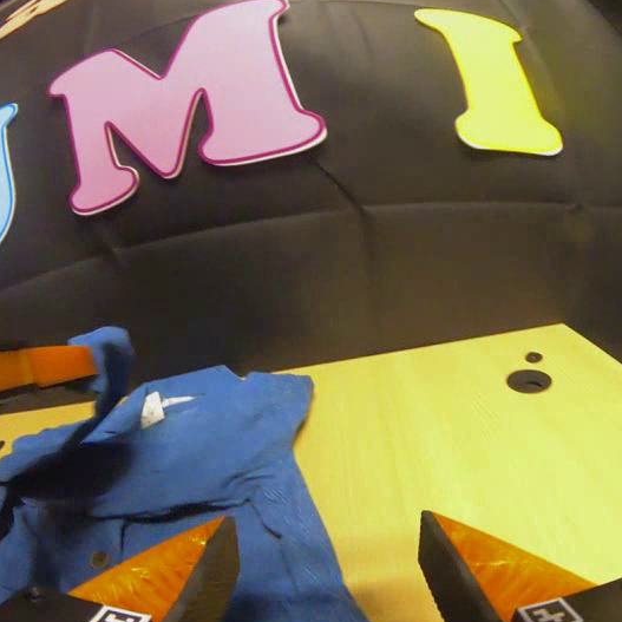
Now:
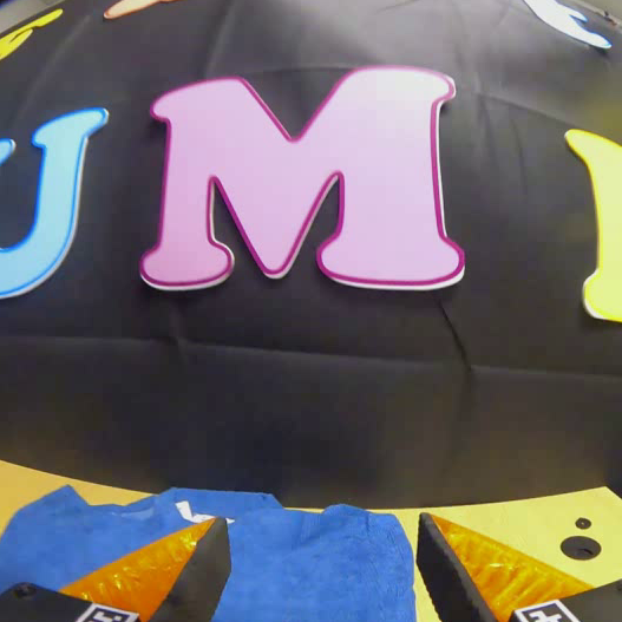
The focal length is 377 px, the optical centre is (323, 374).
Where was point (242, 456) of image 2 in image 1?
[192, 336]
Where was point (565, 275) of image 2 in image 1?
[434, 119]
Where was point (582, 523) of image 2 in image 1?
[532, 357]
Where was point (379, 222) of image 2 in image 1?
[243, 114]
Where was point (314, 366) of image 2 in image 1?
[224, 240]
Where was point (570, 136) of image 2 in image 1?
[420, 14]
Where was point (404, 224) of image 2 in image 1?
[264, 109]
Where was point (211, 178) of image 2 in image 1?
[106, 123]
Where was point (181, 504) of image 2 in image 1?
[151, 396]
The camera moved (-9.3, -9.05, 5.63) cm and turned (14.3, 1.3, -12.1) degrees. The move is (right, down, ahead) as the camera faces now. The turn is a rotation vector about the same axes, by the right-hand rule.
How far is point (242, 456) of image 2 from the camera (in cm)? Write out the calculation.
In image 1: (192, 336)
Lens distortion: too large to triangulate
Estimated depth: about 46.0 cm
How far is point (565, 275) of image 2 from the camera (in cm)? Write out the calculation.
In image 1: (434, 119)
Lens distortion: too large to triangulate
Estimated depth: about 35.5 cm
